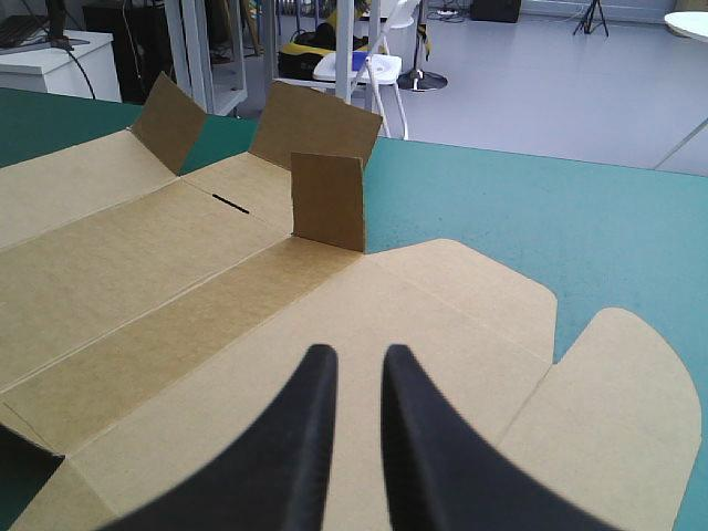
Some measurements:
Compute the depth of the board @ column 167, row 277 in camera coordinates. I need it in millimetres.

Close to 481 millimetres.

Figure out whether the board @ column 167, row 277 lies left or right of the hand.

Hmm, left.

